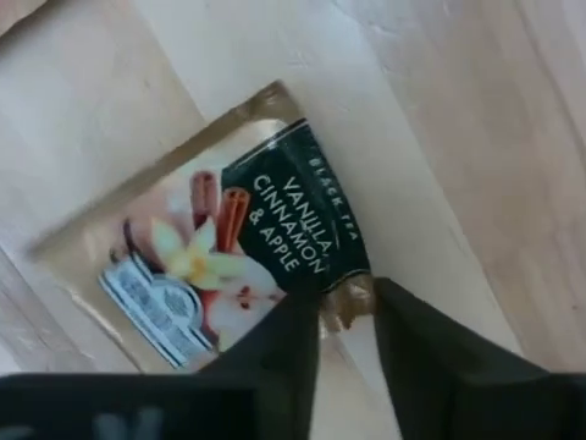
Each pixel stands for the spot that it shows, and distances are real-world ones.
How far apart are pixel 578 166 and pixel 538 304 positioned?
3.8cm

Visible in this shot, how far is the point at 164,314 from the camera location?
10.8 cm

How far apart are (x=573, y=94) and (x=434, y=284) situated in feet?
0.19

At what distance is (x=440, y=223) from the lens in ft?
0.33

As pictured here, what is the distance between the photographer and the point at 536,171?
9.7cm

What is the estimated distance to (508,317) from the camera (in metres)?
0.11

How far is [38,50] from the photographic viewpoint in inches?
3.75

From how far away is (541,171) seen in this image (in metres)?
0.10

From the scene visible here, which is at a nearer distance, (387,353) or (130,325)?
(387,353)

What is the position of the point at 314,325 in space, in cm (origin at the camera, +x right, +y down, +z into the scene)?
(0.5, 2.2, 8.4)

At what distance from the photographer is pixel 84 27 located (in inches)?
3.70

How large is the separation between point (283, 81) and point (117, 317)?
0.08 m

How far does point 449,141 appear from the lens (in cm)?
9.7

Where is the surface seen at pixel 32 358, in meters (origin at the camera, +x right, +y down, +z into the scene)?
(-0.074, 0.040, 0.115)

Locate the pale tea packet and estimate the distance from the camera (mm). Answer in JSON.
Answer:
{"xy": [221, 238], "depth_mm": 101}
